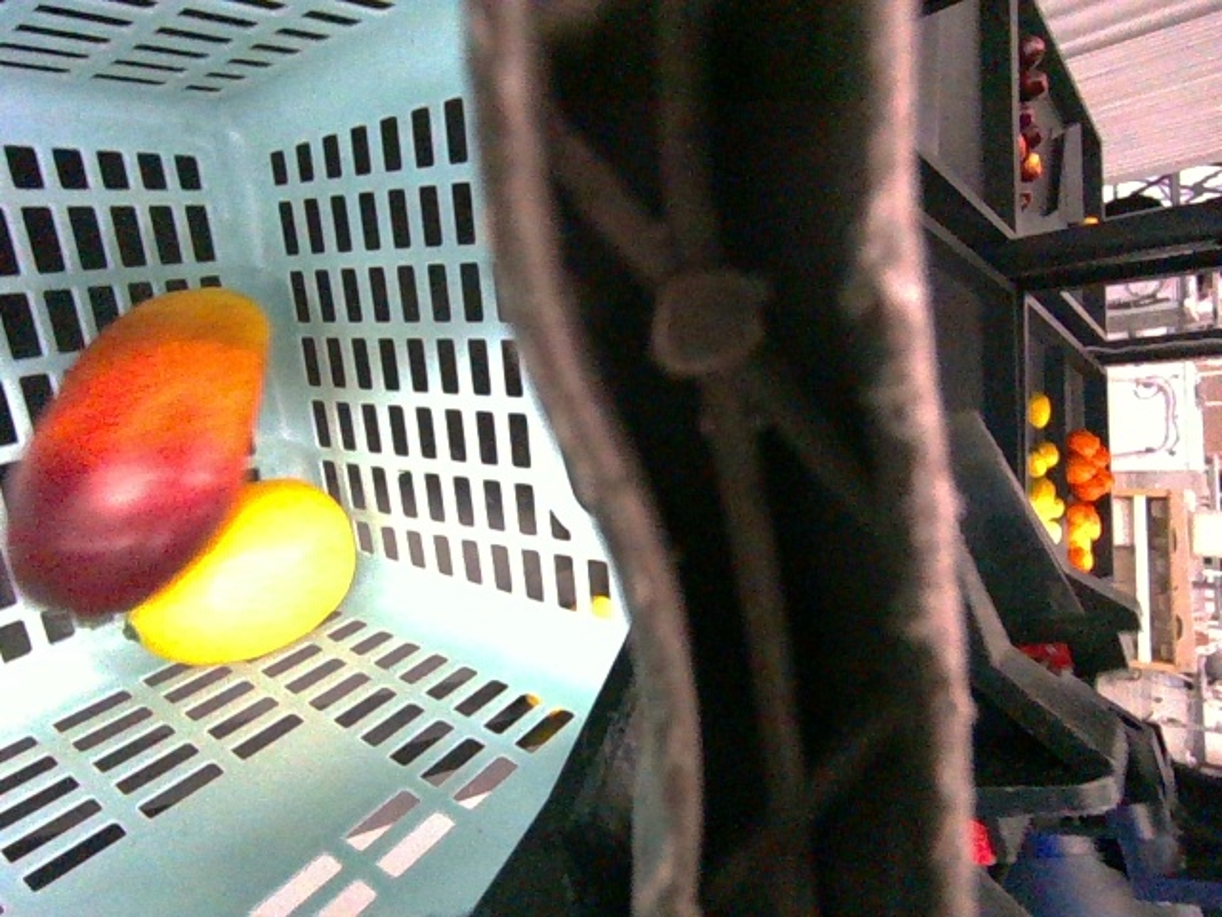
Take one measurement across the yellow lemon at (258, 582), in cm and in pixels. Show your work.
Real span: about 8.2 cm
Endpoints: (183, 662), (335, 501)
Apparent span = sqrt((335 - 183)^2 + (662 - 501)^2) = 221 px
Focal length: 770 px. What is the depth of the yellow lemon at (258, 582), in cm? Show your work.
Depth = focal length * real span / apparent span = 770 * 8.2 / 221 = 28.6 cm
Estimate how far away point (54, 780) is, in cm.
24.7
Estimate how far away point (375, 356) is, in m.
0.307
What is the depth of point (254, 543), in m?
0.280
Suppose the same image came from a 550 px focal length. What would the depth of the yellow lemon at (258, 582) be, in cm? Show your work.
Depth = focal length * real span / apparent span = 550 * 8.2 / 221 = 20.4 cm
